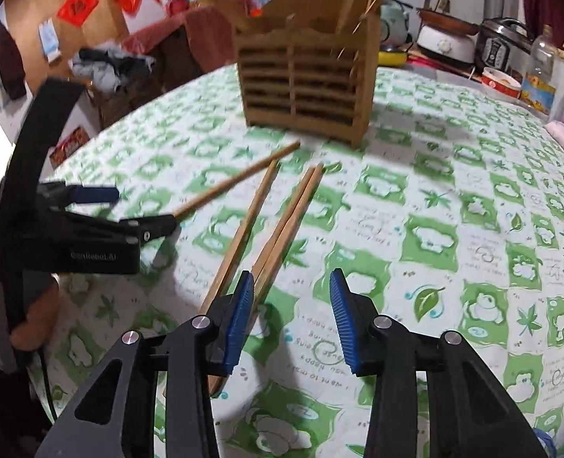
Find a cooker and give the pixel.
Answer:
(499, 44)

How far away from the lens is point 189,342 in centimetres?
6.5

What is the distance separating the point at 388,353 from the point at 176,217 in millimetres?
179

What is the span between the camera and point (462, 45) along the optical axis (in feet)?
1.469

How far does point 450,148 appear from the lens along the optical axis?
21.7 cm

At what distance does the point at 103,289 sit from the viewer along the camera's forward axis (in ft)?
0.479

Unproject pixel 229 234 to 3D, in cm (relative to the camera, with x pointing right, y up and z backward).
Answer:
(-3.8, -0.4, -17.2)

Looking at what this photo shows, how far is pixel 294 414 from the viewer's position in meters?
0.094

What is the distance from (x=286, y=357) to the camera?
0.115 meters

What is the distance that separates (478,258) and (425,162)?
0.379 feet

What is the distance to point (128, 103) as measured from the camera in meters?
1.567

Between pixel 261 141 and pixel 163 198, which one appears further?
pixel 261 141

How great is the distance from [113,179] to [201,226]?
166 millimetres

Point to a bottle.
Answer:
[538,70]

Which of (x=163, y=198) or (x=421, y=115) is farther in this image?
(x=421, y=115)

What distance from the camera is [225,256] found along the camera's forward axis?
15.5 cm

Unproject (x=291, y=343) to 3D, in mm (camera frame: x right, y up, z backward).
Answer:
(5, -62, -120)

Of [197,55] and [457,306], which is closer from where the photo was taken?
[457,306]

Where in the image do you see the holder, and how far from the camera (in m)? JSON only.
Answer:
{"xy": [303, 79], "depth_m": 0.204}

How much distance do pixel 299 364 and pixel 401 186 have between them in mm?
160
